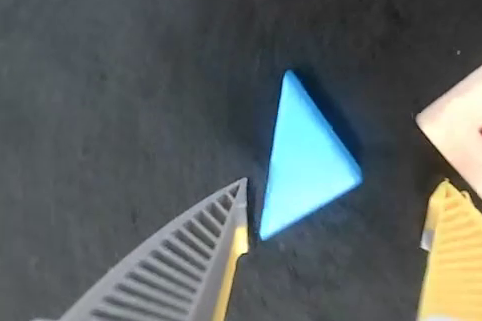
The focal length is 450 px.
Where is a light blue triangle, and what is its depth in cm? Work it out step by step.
Position in the image: (305, 158)
Endpoints: (270, 153), (360, 166)
Apparent size = √((360 − 270)² + (166 − 153)²) = 91 px
True size ≈ 2.3 cm
Distance = focal length × true size ÷ apparent size = 450 × 2.3 ÷ 91 = 11.4 cm
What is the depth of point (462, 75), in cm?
10.9
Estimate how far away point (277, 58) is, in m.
0.115
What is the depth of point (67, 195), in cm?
13.8
